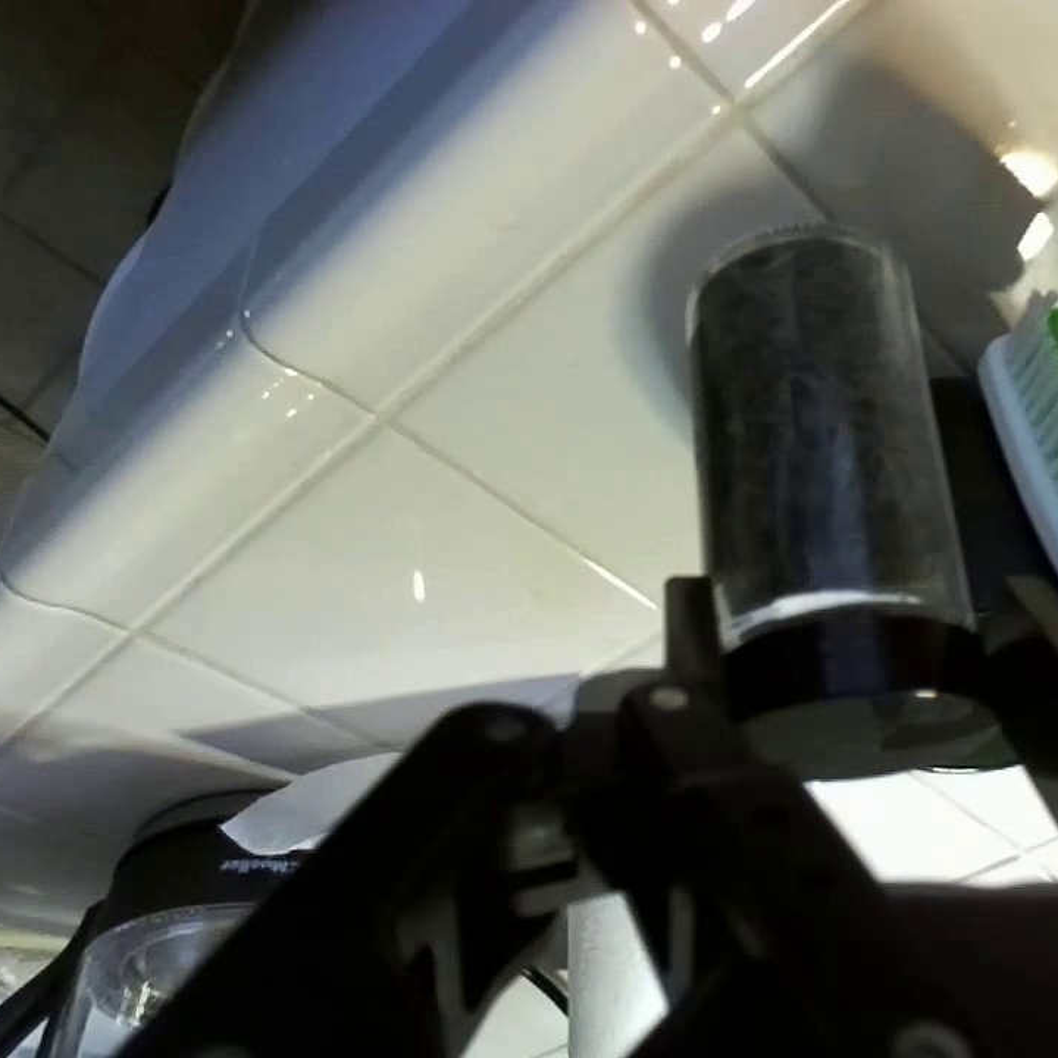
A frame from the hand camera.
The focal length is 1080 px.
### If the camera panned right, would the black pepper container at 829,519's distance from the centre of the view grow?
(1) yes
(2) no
2

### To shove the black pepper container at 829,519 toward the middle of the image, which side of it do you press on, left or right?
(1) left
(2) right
2

